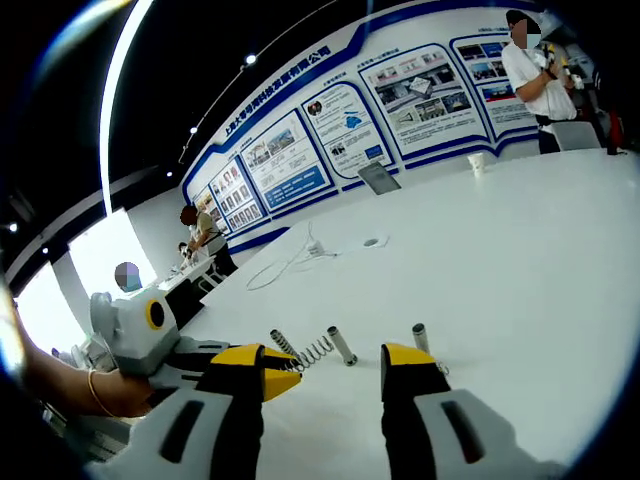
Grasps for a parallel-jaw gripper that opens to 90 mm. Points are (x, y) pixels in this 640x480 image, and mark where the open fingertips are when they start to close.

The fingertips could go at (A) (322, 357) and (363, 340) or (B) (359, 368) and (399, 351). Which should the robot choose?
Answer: A

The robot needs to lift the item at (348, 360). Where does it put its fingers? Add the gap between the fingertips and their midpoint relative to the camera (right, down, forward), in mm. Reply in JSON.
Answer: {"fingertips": [[328, 346], [359, 347]], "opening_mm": 41, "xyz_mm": [21, 113, 219]}

